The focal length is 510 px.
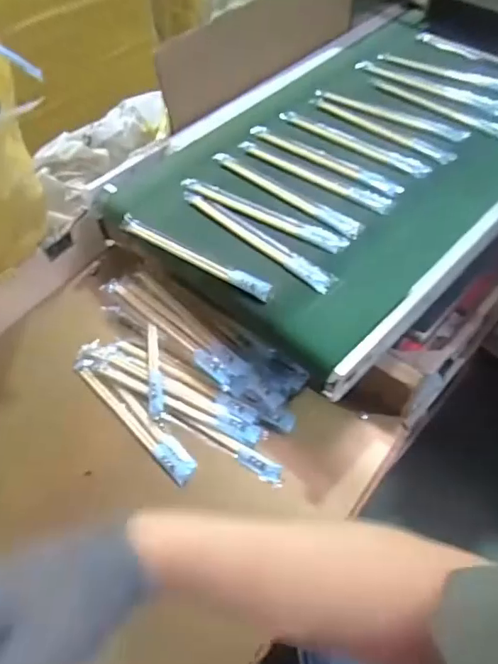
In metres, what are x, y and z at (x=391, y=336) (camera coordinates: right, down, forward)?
(0.154, 0.005, 0.552)

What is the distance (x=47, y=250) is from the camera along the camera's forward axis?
2.234 feet

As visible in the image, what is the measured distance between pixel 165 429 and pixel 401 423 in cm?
26.8

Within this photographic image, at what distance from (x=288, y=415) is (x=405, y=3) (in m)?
0.80

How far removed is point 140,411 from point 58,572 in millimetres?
340

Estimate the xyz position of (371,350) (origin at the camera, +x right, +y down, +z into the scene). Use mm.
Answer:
(124, 18, 517)

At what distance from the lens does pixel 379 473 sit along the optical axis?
55.7 centimetres

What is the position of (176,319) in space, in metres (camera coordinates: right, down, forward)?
(-0.090, -0.016, 0.639)

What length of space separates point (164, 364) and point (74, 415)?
0.389 feet

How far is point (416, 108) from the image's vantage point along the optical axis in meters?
0.74

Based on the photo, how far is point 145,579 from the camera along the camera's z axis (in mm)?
263

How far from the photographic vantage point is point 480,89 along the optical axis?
750mm

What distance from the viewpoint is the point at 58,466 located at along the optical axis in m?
0.57

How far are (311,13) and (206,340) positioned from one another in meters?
0.62

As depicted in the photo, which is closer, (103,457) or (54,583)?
(54,583)

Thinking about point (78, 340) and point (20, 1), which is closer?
point (78, 340)

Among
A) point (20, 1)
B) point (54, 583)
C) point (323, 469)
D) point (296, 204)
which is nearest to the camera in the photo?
point (54, 583)

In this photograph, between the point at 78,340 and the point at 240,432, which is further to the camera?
the point at 78,340

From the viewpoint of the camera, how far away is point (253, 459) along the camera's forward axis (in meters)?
0.56

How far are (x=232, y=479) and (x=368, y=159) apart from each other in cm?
44.5

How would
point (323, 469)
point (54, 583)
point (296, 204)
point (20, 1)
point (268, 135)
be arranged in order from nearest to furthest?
point (54, 583) < point (323, 469) < point (296, 204) < point (268, 135) < point (20, 1)

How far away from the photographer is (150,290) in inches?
26.13

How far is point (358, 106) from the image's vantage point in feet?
2.46
